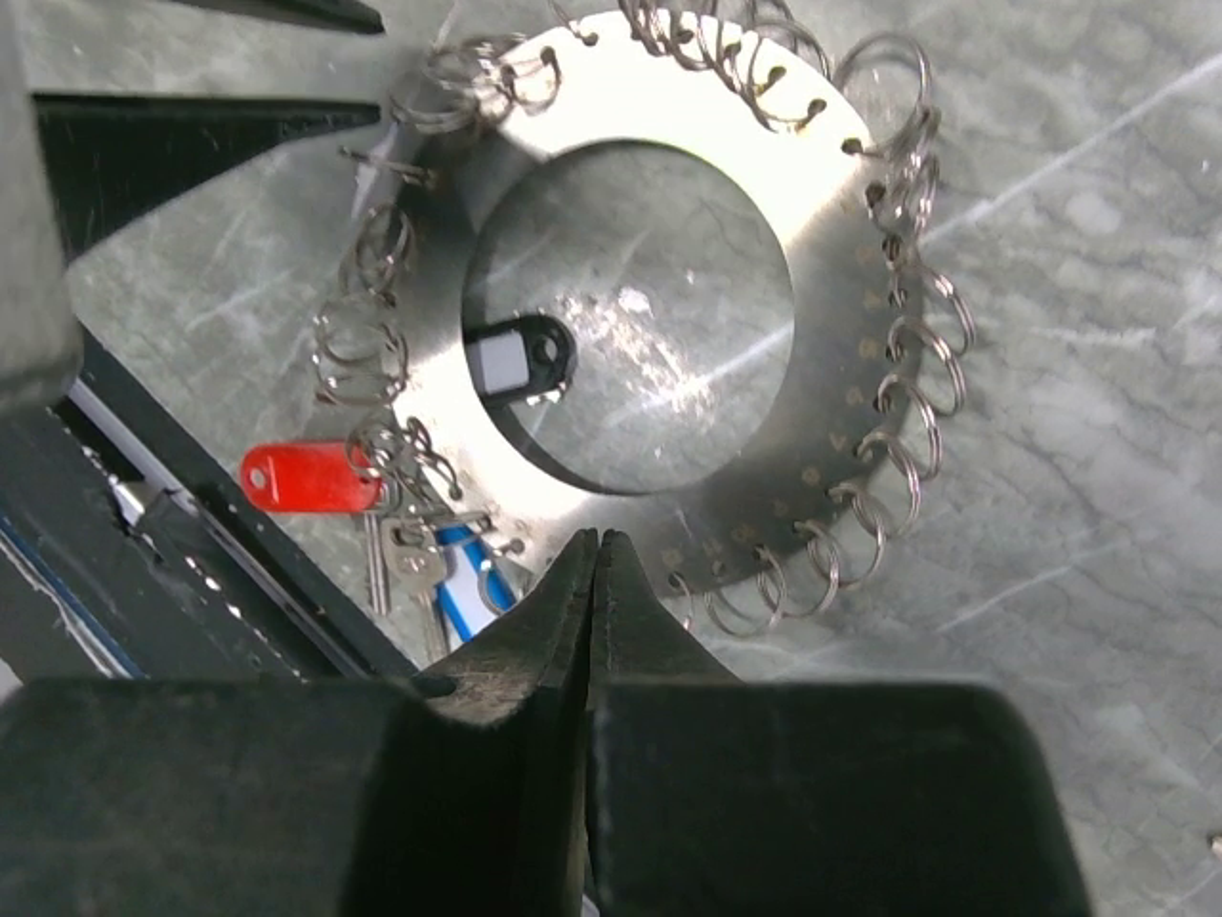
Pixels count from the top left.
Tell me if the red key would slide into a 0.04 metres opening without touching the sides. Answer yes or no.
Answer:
Yes.
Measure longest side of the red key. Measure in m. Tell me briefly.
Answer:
That's around 0.035 metres.
